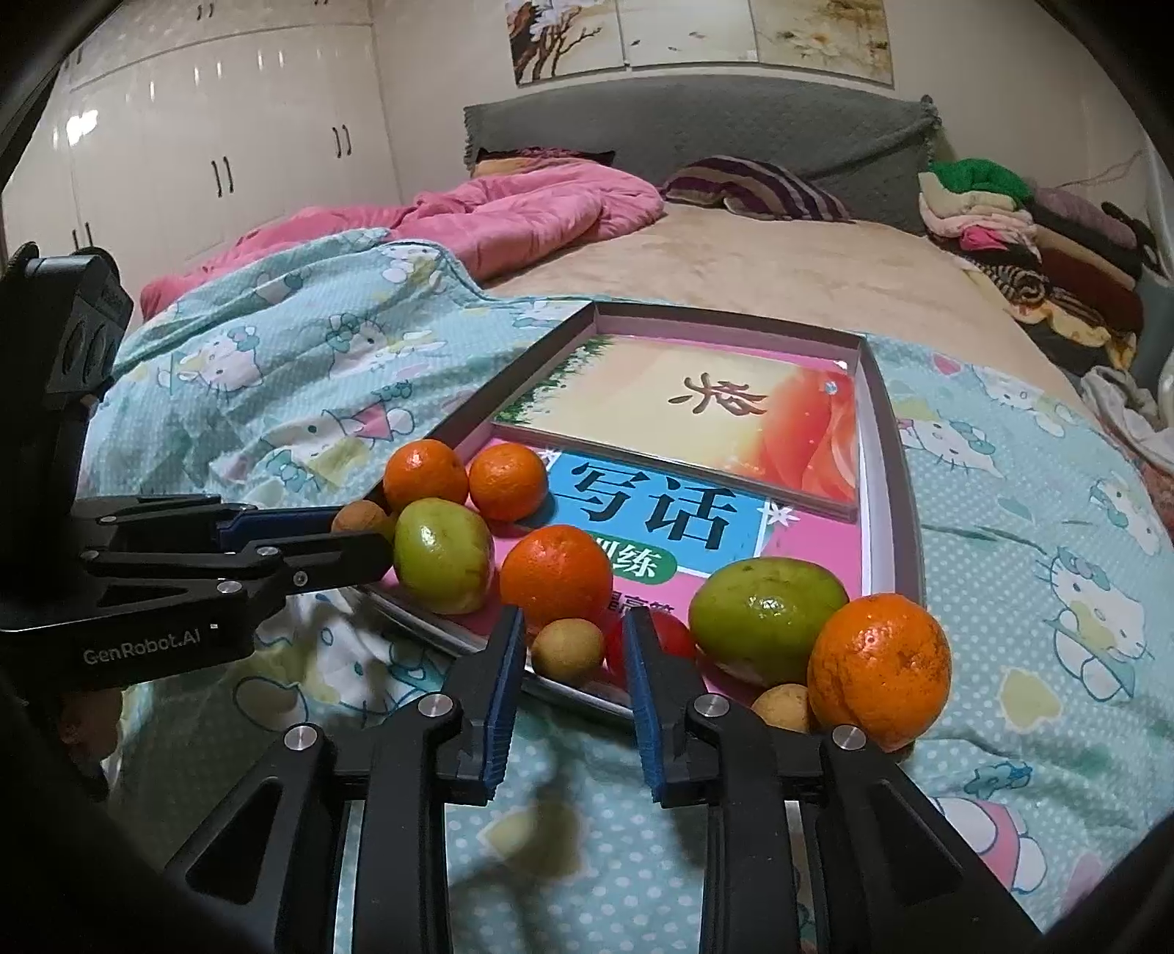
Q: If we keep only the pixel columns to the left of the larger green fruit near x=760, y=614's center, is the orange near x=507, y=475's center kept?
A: Yes
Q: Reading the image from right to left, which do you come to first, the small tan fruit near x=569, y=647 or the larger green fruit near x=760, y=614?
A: The larger green fruit
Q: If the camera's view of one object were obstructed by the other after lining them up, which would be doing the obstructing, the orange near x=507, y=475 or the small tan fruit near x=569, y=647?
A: The small tan fruit
